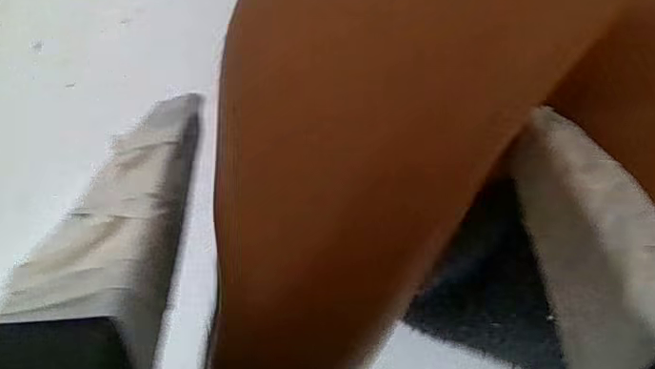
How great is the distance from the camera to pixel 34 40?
21.6 cm

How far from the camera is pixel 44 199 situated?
19.7 cm

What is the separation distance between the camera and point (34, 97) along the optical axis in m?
0.209

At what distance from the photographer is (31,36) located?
0.709 feet

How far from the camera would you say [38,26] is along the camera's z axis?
218 millimetres

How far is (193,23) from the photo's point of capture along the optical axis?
22.7cm

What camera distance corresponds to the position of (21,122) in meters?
0.206

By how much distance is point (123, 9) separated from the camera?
22.6 cm
